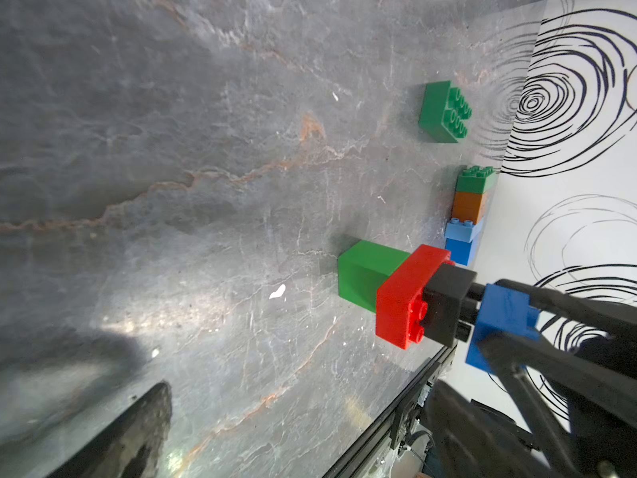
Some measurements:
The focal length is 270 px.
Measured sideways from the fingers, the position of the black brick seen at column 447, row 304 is 3 inches right.
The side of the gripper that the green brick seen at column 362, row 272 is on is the right.
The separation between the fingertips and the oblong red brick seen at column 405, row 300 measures 3 inches.
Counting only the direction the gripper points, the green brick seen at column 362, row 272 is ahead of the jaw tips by 3 inches.
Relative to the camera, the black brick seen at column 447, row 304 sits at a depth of 6 inches.
